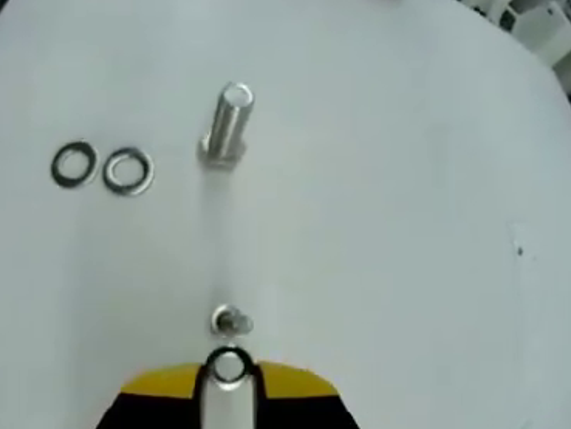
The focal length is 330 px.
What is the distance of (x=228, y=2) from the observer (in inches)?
11.03

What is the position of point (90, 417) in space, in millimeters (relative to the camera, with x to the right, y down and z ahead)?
(-113, 127, 147)

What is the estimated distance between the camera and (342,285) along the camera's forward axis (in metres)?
0.226

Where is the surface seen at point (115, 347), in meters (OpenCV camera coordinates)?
(-0.099, 0.081, 0.166)

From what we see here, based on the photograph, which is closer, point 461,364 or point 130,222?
point 130,222

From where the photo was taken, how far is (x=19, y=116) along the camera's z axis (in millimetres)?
183

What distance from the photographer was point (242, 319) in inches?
7.55

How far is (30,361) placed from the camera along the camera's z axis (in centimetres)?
14.3

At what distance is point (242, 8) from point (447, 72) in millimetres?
268

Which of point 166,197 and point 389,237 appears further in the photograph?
point 389,237

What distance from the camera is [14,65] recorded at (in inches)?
7.56

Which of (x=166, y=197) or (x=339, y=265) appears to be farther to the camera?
(x=339, y=265)

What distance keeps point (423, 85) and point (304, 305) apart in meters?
0.276

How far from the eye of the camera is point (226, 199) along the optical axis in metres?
0.217

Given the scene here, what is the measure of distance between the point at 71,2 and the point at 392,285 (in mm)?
396

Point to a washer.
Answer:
[214,369]

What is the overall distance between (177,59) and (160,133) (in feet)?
0.247

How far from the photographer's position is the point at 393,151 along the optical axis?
28.0cm
